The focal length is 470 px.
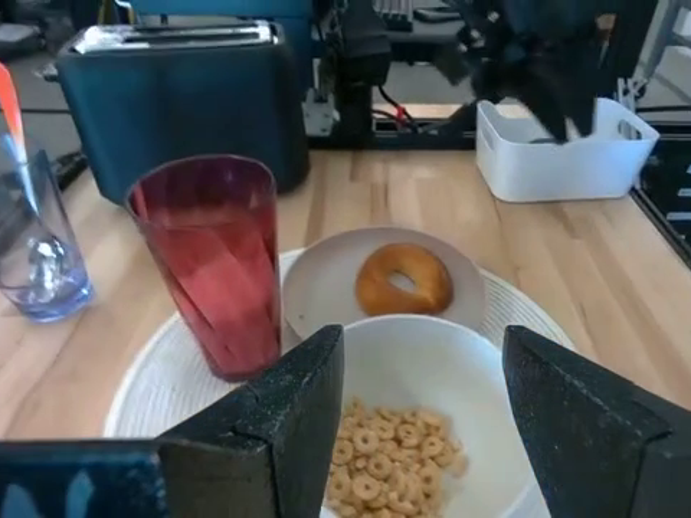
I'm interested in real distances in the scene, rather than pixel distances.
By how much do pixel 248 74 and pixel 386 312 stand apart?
285mm

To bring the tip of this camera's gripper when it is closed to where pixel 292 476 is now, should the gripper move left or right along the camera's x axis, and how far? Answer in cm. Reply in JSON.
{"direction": "left", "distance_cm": 2.6}

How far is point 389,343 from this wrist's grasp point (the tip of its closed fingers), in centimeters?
21.6

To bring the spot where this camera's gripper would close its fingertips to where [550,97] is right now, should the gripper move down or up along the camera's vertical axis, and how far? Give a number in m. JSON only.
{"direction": "up", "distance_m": 0.162}

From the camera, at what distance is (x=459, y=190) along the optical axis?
59.2cm

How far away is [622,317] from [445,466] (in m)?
0.233

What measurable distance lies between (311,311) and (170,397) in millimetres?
134

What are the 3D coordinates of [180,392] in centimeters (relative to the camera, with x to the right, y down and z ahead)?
(-12.6, 10.3, 36.8)

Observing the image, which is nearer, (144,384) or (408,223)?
(144,384)

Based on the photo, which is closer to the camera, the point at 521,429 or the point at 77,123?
the point at 521,429

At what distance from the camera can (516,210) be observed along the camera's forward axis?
55.1 centimetres

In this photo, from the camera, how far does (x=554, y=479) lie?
0.079m

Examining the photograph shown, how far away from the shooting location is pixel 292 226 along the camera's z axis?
54.2cm

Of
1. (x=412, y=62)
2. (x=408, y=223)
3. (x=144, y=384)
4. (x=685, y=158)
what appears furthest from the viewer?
(x=412, y=62)

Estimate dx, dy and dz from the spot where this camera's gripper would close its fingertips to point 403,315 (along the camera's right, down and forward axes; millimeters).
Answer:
(21, 19, 207)

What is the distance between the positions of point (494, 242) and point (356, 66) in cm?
30.0

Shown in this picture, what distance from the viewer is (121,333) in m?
0.422

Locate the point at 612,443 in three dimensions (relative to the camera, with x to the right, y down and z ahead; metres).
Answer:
(0.037, 0.026, 0.061)

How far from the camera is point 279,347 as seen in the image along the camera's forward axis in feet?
1.260

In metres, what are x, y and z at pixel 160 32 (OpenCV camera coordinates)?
(-0.198, -0.244, 0.518)

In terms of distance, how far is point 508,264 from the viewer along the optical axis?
474 mm

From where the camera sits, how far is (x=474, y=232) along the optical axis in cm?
52.0

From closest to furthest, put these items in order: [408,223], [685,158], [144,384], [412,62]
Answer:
1. [144,384]
2. [408,223]
3. [685,158]
4. [412,62]

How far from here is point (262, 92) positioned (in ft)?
1.648

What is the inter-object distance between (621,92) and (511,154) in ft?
0.762

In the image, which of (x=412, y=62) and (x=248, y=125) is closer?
(x=248, y=125)

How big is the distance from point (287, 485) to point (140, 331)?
1.304ft
